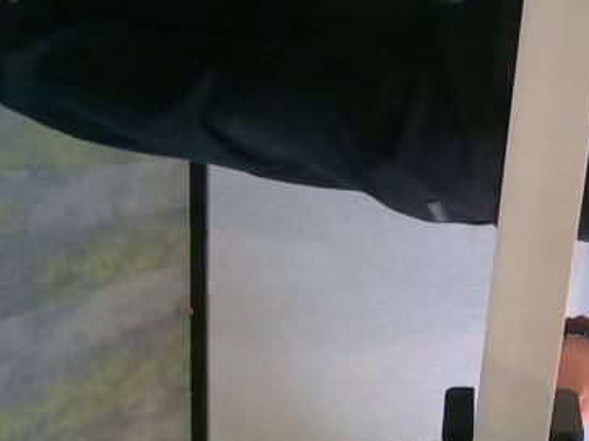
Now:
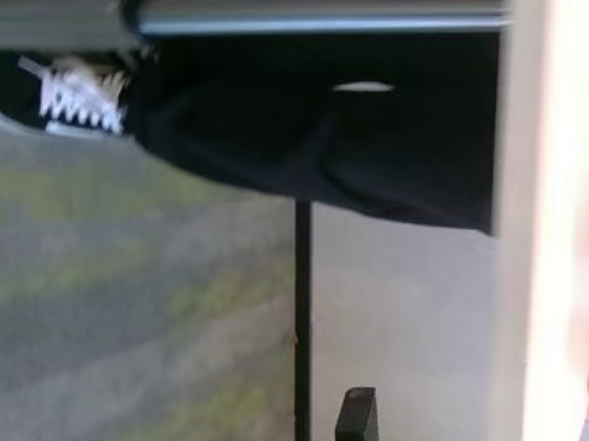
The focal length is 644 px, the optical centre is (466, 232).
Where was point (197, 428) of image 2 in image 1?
[77, 406]
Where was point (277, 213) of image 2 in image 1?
[168, 178]
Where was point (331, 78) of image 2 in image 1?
[211, 30]
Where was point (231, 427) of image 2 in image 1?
[118, 403]
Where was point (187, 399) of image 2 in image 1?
[64, 375]
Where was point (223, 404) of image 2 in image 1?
[107, 380]
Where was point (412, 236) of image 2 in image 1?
[314, 203]
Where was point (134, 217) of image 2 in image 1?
out of view
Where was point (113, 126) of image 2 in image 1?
out of view
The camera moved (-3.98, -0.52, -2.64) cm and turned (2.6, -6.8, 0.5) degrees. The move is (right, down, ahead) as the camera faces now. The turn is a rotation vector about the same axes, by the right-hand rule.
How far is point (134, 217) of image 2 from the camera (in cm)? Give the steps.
Same point in image 1: out of view, so can't triangulate
Estimated depth: about 104.8 cm
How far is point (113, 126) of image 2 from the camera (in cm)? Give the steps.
Same point in image 1: out of view, so can't triangulate
Estimated depth: about 91.7 cm
